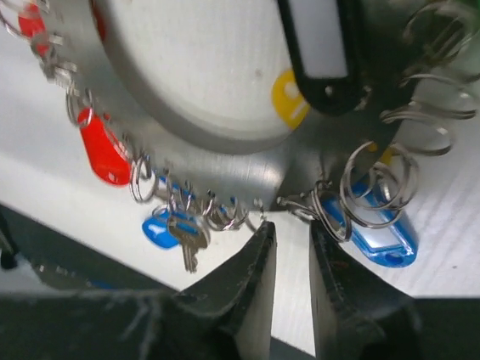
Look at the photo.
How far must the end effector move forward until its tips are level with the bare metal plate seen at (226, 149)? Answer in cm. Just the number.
2.1
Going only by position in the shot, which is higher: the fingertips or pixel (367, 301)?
the fingertips
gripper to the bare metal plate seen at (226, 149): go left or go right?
left
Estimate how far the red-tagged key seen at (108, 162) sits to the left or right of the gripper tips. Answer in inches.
3.6 left
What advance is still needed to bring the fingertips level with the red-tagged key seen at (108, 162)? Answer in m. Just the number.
0.041
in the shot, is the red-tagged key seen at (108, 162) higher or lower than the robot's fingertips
higher
